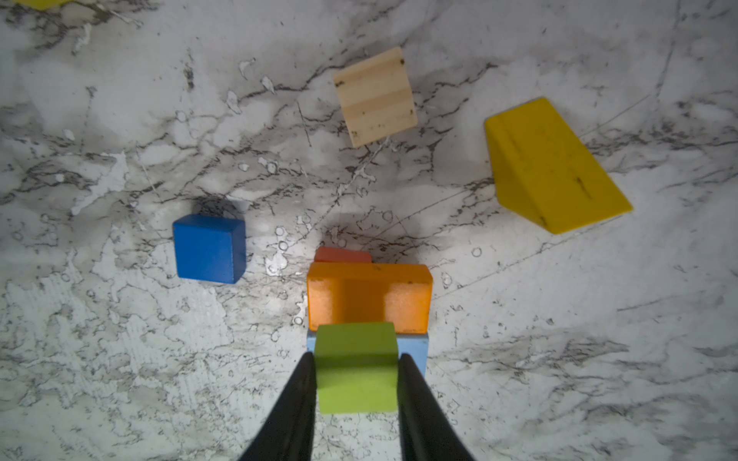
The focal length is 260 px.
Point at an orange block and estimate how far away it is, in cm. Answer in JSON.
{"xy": [354, 292], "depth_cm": 11.8}
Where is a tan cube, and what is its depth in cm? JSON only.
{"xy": [373, 85], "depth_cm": 10.6}
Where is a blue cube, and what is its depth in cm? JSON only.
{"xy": [208, 239], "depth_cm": 12.7}
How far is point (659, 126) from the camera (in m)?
0.122
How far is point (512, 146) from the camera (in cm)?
11.3
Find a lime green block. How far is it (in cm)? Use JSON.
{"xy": [354, 348], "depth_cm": 9.1}
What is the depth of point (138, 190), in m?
0.137
